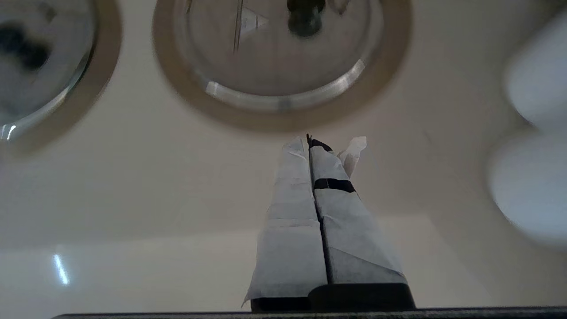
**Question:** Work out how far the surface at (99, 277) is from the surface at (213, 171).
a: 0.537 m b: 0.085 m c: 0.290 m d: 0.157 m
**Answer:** d

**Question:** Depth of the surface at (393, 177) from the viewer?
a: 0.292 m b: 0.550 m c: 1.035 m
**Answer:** a

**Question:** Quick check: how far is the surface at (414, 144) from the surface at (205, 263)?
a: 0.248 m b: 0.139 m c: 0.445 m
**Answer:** a

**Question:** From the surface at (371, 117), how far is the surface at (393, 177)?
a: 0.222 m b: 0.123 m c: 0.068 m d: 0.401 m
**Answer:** c

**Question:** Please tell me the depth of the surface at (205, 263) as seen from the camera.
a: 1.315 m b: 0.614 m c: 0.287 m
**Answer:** c

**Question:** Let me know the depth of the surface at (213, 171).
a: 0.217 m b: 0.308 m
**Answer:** b

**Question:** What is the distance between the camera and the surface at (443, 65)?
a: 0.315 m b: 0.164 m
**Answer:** a

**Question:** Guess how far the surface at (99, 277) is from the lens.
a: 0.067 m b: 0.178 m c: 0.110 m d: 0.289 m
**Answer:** d

